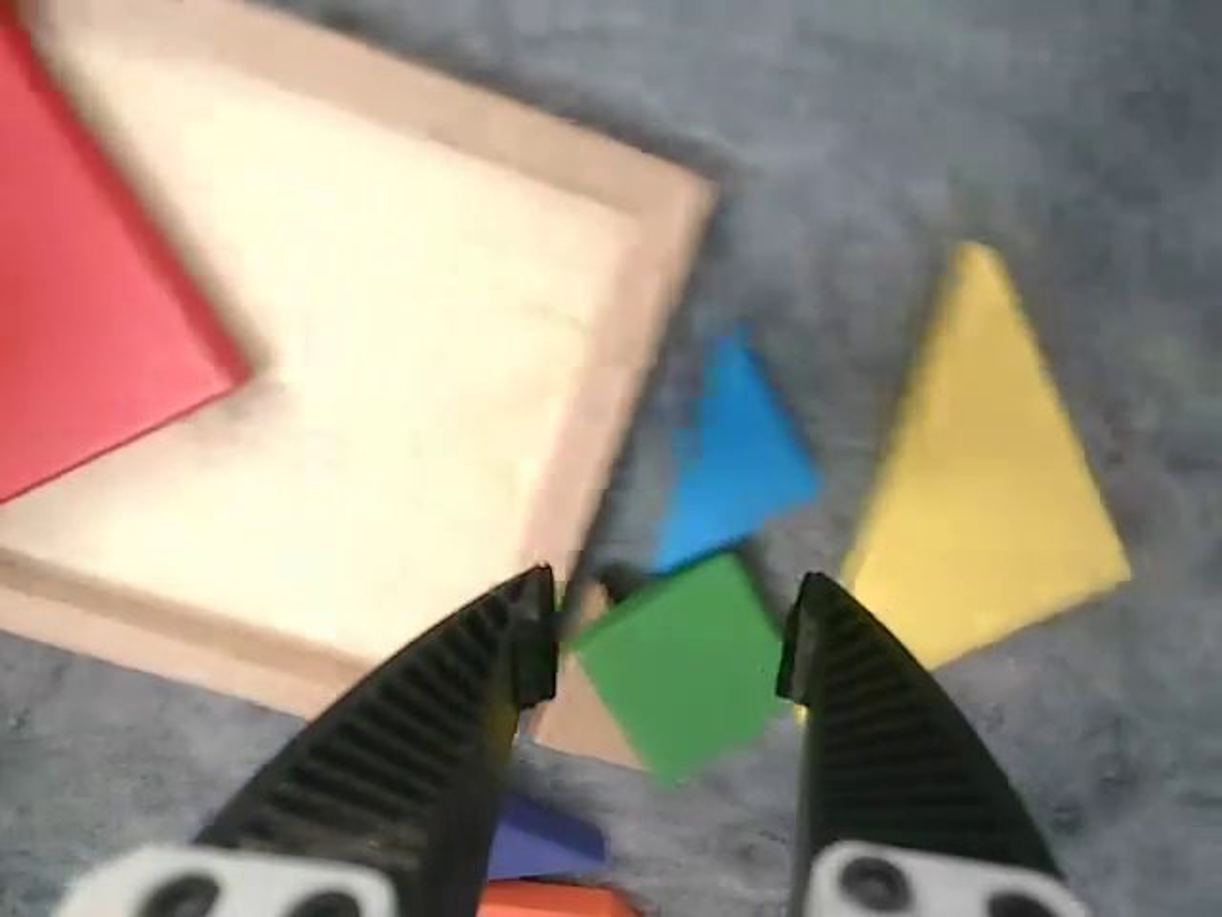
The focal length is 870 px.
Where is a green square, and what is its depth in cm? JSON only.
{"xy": [684, 658], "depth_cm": 16.6}
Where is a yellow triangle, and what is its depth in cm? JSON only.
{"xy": [986, 533], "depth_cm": 16.4}
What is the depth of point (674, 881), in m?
0.203
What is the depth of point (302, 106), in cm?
13.7
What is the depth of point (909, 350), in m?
0.155
